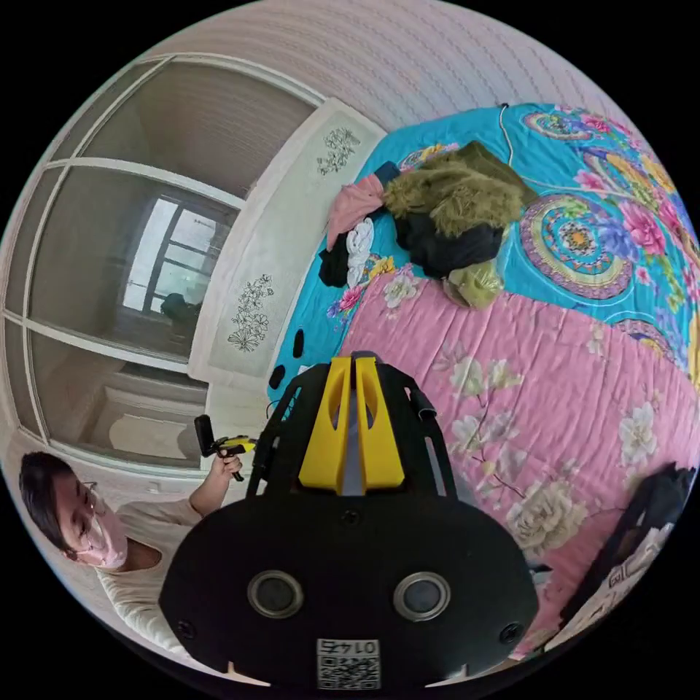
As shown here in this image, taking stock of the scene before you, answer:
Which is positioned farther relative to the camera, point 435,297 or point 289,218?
point 289,218

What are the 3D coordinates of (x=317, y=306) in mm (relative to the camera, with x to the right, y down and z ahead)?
(-140, -209, 838)

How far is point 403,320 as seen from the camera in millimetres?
508

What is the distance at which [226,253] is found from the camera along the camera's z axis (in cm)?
70.3

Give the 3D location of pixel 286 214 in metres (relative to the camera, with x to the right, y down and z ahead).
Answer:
(-0.287, -0.630, 0.752)

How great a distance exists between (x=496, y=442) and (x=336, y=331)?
0.58 metres

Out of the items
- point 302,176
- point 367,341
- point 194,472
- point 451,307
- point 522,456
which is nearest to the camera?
point 522,456

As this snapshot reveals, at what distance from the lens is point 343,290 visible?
2.426ft

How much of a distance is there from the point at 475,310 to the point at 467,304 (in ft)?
0.08

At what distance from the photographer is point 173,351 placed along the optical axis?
77.3cm

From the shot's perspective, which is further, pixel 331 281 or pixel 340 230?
pixel 331 281

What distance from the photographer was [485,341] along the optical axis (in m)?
0.35

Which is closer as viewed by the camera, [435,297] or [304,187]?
[435,297]

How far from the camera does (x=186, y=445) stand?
1012mm

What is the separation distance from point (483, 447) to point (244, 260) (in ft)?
3.33

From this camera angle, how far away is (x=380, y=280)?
604 millimetres

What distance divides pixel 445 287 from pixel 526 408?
0.982 feet

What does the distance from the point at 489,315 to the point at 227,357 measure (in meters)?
1.00

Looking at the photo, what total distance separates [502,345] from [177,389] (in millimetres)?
1365

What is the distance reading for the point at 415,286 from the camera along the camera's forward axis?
501 mm

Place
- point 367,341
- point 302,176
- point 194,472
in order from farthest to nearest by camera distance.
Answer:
point 194,472 → point 302,176 → point 367,341

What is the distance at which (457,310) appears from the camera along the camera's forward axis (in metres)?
0.41

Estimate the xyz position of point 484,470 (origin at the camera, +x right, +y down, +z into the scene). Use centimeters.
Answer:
(25.4, 21.7, 30.1)
